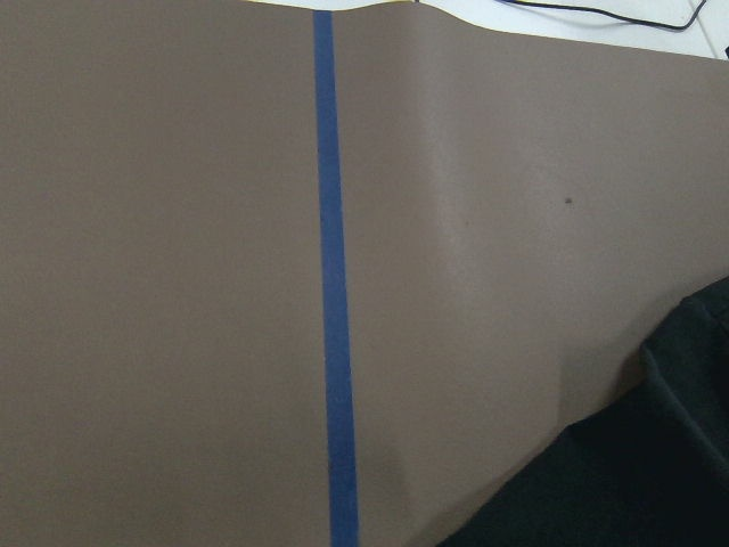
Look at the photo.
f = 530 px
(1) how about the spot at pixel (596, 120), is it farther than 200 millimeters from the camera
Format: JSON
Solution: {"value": true}
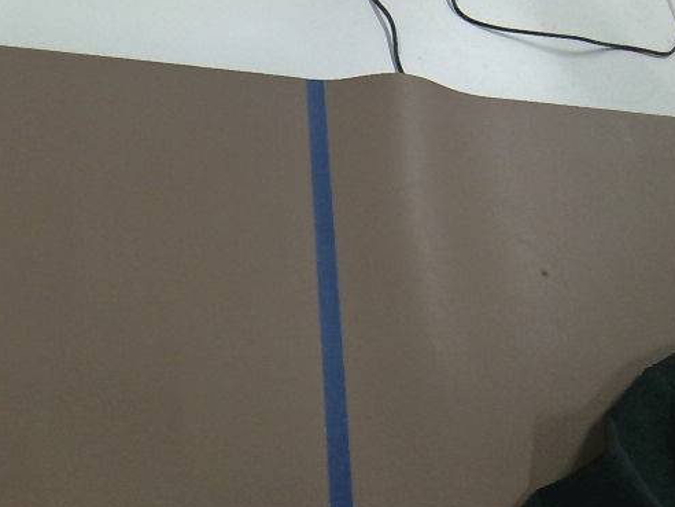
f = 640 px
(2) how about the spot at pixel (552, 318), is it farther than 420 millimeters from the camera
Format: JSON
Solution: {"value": false}
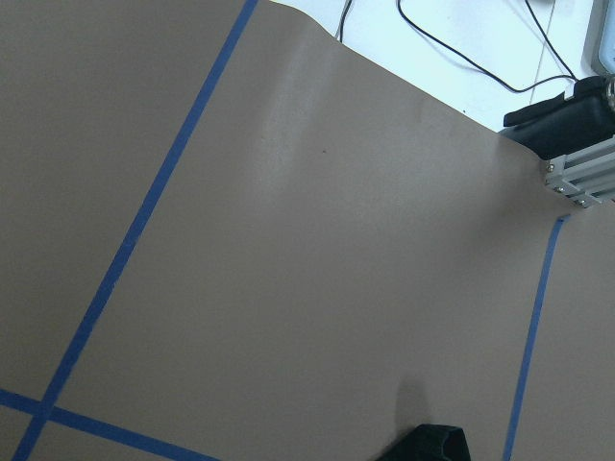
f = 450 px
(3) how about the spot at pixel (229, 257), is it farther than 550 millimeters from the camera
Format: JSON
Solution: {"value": false}
